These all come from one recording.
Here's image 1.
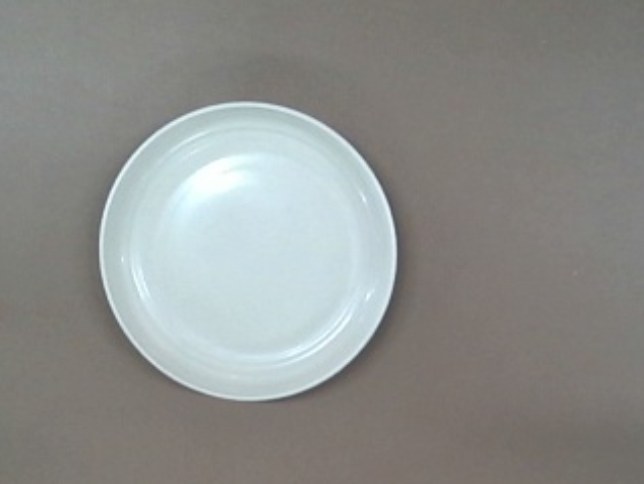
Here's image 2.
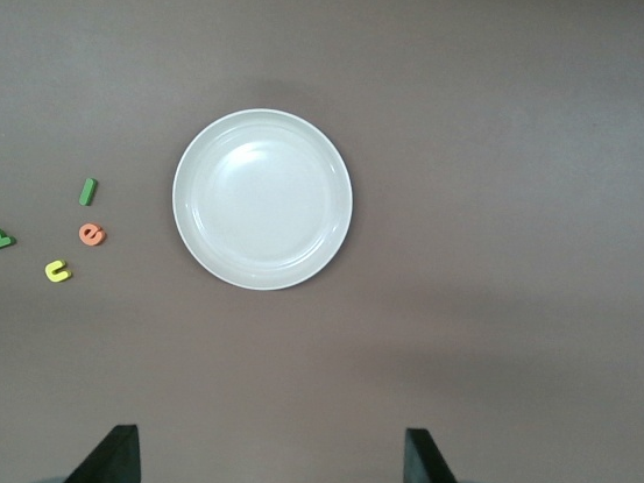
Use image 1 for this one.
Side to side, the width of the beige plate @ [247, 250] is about 20.1 cm.
